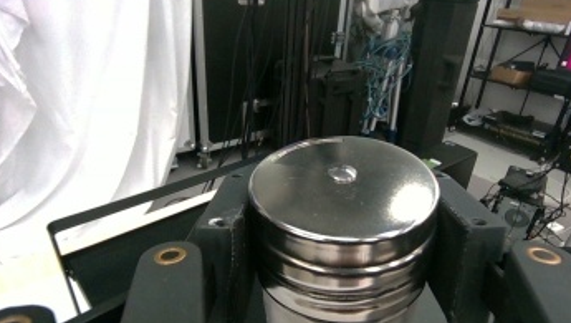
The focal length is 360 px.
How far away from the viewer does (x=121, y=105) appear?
1.62 metres

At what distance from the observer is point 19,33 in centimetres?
134.6

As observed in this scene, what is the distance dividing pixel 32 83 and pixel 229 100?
0.90 m

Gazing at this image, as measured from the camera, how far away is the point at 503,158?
242.2cm

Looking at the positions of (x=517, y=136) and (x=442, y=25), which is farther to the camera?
(x=517, y=136)

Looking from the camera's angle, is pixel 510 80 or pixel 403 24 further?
pixel 510 80

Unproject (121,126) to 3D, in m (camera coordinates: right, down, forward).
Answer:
(-0.727, -0.154, 1.638)

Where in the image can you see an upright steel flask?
(345,249)

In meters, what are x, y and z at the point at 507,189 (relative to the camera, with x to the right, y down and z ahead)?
(0.864, 0.109, 1.352)

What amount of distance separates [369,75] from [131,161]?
4.535ft

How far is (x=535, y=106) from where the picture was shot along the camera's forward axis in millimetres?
2616

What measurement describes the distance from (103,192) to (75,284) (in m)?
1.56

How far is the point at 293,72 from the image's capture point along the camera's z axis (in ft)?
4.36

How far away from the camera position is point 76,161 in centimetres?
159.6

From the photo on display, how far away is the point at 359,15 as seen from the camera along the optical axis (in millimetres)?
2415

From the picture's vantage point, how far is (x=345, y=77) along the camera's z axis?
1.93m

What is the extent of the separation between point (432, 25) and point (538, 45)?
1.09 metres
